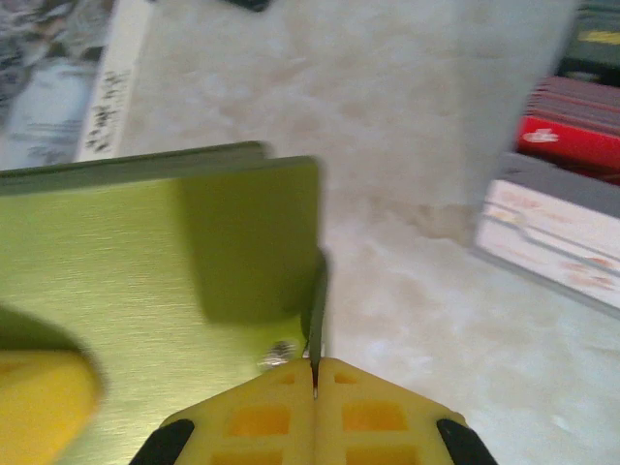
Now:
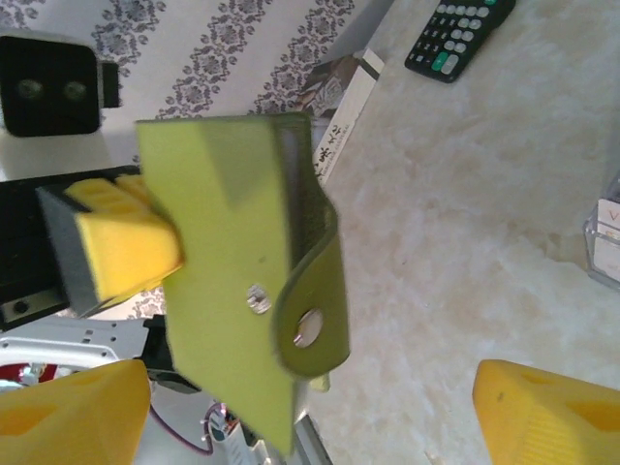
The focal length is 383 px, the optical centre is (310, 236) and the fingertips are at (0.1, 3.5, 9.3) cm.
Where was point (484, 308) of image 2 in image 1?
[365, 303]
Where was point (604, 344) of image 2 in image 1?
[496, 325]
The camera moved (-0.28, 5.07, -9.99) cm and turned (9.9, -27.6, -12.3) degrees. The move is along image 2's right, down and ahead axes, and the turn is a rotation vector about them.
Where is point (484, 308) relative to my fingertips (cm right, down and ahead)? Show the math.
Same point in image 1: (365, 303)
Lens distortion: small
With the camera's turn undone = (365, 303) rotated by (-9.9, 27.6, 12.3) degrees = (564, 434)
Parallax in y = 434 - 308 = 126 px
Pixels from centre = 434 - 236 = 198 px
Depth = (focal length * move down - pixels from centre * move ahead) / parallax = (383 * 5.07 - 198 * (-9.99)) / 126 = (1941.81 - (-1978.02)) / 126 = 3919.83 / 126 = 31.1 cm
Right of the camera: about 14.3 cm
Down from the camera: about 5.9 cm
From the fingertips = (right, down, depth) - fingertips = (14.3, 5.9, 31.1) - (0.1, 3.5, 9.3) = (14.2, 2.4, 21.8) cm
Between the fingers? no
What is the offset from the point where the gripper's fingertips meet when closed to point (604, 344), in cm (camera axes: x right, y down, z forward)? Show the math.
Same point in image 1: (496, 325)
Lens distortion: small
With the camera's turn undone = (496, 325) rotated by (-9.9, 27.6, 12.3) degrees = (810, 558)
Parallax in y = 558 - 344 = 214 px
Pixels from centre = 558 - 236 = 322 px
Depth = (focal length * move down - pixels from centre * move ahead) / parallax = (383 * 5.07 - 322 * (-9.99)) / 214 = (1941.81 - (-3216.78)) / 214 = 5158.59 / 214 = 24.1 cm
Right of the camera: about 18.9 cm
Down from the camera: about 6.9 cm
From the fingertips = (right, down, depth) - fingertips = (18.9, 6.9, 24.1) - (0.1, 3.5, 9.3) = (18.8, 3.4, 14.8) cm
Between the fingers? no
